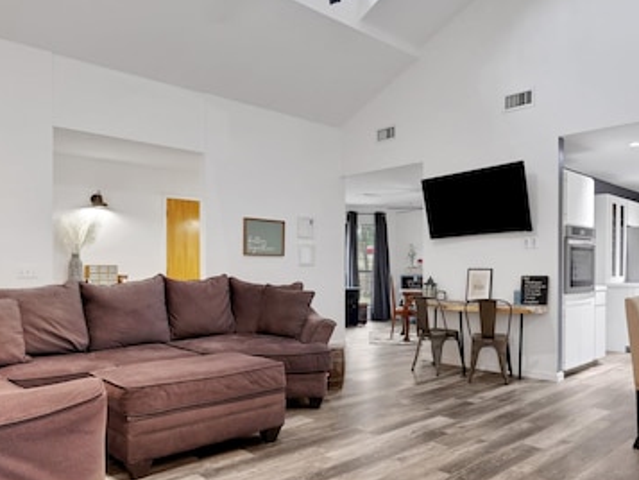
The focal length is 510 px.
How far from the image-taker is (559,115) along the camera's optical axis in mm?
4994

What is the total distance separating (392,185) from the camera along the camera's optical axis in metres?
8.00

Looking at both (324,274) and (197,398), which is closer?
(197,398)

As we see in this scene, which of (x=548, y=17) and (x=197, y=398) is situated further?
(x=548, y=17)

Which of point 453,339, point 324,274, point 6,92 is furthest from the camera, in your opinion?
point 324,274

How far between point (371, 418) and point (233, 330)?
5.34ft

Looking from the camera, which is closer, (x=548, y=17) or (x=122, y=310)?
(x=122, y=310)

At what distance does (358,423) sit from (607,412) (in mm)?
1976

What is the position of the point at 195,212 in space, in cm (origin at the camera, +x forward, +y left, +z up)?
(790, 186, 39)

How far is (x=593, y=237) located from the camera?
228 inches

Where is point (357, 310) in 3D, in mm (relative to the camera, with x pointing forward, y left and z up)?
(10129, -762, -1442)

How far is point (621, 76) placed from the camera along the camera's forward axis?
4593 mm

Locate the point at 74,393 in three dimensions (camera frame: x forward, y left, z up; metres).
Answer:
(1.87, 0.90, -0.57)

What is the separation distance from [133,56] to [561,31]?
4175mm

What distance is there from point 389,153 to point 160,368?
4482mm

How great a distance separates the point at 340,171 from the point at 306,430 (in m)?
4.51

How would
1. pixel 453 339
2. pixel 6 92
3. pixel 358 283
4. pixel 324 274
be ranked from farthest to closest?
pixel 358 283, pixel 324 274, pixel 453 339, pixel 6 92

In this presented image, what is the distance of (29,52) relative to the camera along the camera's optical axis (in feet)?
16.0

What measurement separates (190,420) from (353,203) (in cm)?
766

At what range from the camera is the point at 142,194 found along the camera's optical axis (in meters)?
7.45

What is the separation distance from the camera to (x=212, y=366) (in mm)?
3019

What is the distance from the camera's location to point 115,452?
2.69 metres

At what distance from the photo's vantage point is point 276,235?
21.4 ft
